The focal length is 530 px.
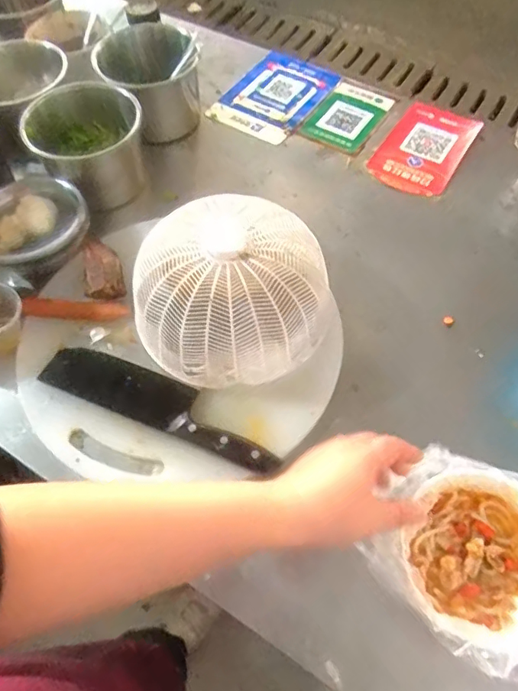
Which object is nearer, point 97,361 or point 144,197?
point 97,361

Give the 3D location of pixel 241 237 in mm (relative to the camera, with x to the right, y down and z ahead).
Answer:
(-19, -117, 575)

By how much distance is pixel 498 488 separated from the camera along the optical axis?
0.464 m

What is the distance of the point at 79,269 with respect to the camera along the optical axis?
2.342ft

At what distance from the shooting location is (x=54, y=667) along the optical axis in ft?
1.552

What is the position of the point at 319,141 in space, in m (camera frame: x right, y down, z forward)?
(0.096, -0.324, 0.839)

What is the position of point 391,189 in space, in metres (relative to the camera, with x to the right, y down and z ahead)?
(0.195, -0.230, 0.780)

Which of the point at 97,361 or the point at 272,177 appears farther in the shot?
the point at 272,177

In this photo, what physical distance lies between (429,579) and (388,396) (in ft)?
0.775

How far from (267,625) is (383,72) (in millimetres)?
2493

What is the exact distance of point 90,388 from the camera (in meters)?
0.616

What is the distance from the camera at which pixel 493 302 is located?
69.0cm

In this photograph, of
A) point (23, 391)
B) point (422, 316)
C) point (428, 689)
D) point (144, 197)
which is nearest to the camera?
point (428, 689)

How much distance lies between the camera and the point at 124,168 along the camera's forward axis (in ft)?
2.538

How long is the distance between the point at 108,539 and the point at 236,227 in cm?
35.6

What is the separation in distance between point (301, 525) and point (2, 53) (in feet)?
2.785

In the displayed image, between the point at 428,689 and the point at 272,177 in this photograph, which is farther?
the point at 272,177

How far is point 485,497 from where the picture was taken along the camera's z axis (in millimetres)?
481

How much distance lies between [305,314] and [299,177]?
290 mm

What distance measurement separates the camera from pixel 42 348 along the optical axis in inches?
25.52

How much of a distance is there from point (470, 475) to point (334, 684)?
22.5 cm

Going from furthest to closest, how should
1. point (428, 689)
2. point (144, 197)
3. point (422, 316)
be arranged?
point (144, 197) > point (422, 316) > point (428, 689)

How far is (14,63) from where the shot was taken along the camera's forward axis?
2.757 feet
